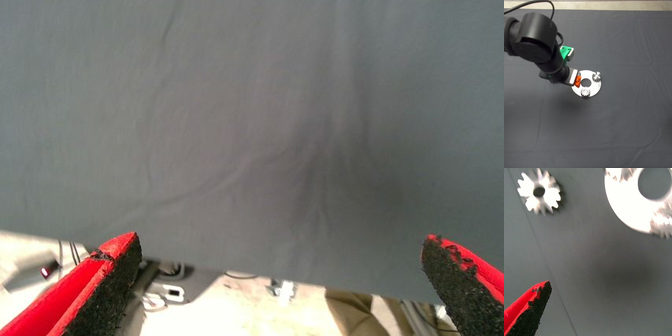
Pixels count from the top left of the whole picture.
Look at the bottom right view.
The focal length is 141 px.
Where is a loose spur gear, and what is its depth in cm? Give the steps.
Location: (539, 192)
Opposite edges: (525, 198), (556, 183)
Apparent size = √((556 - 525)² + (198 - 183)²) = 34 px
True size ≈ 4.3 cm
Depth = focal length · true size / apparent size = 141 · 4.3 / 34 = 17.8 cm
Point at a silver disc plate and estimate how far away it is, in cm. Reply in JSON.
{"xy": [632, 218], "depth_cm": 21.1}
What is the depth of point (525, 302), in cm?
7.4
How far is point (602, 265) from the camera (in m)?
0.23
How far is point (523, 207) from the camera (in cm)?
20.5
